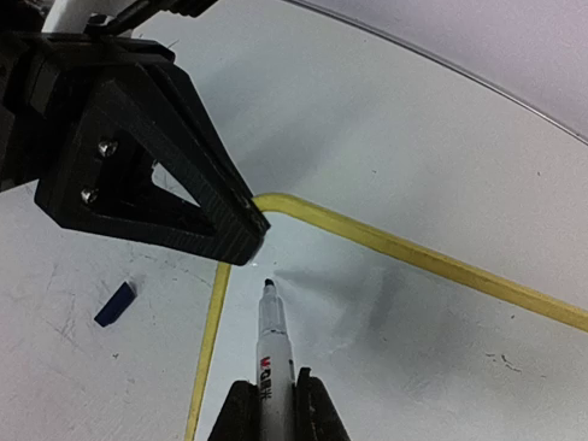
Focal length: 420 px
[request] Sideways move to line up with the white pen, please. Give it in mm. Reply in plain English.
[reply] 2 millimeters to the left, more or less.
[request] Along the gripper's axis, how far is the white pen ahead of the jaws, in mm? Reply in plain English.
[reply] 14 millimeters.
